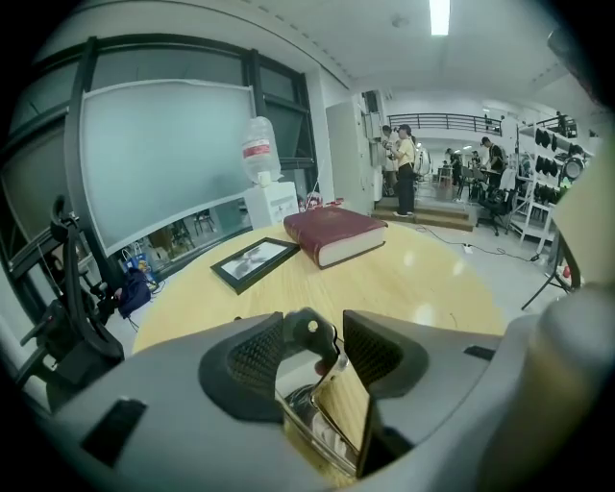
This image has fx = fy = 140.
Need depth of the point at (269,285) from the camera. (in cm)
It's about 22.1 centimeters away.
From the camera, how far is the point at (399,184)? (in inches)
81.4 inches or so.
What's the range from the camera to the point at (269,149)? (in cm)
85.8 centimeters or so.
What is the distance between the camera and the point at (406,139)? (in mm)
Roughly 1650 millimeters from the viewpoint.
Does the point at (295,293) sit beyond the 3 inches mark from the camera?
yes
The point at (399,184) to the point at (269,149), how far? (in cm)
Somewhere around 215.1 centimeters.
